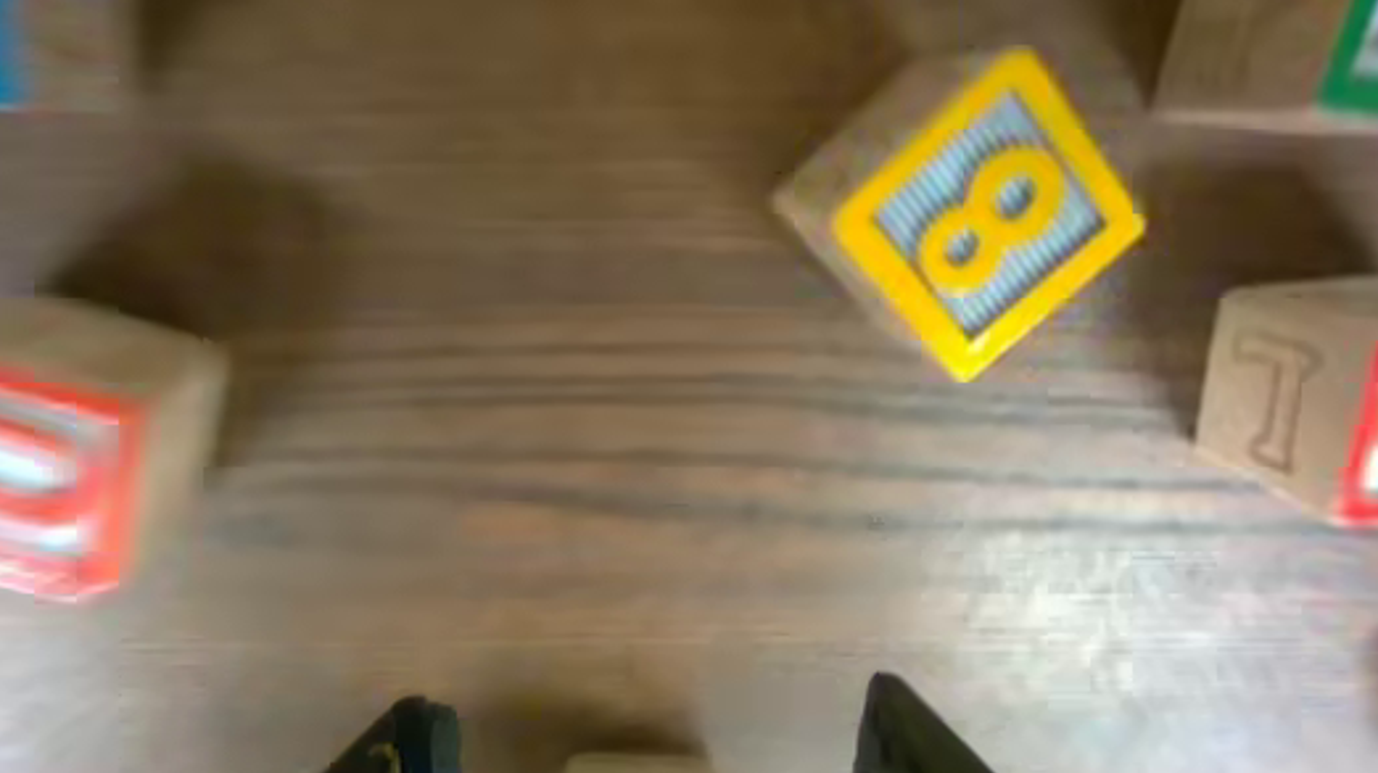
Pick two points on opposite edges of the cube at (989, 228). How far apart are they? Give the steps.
Physical size ≈ 3.8 cm
Opposite edges: (877, 98), (1057, 306)
Size in pixels = √((1057 - 877)² + (306 - 98)²) = 275 px
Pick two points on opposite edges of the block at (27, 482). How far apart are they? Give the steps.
Physical size ≈ 4.2 cm
Opposite edges: (3, 585), (70, 302)
Size in pixels = √((70 - 3)² + (585 - 302)²) = 291 px
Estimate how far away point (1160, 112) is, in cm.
13.2
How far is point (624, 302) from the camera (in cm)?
13.8
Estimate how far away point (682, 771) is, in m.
0.167
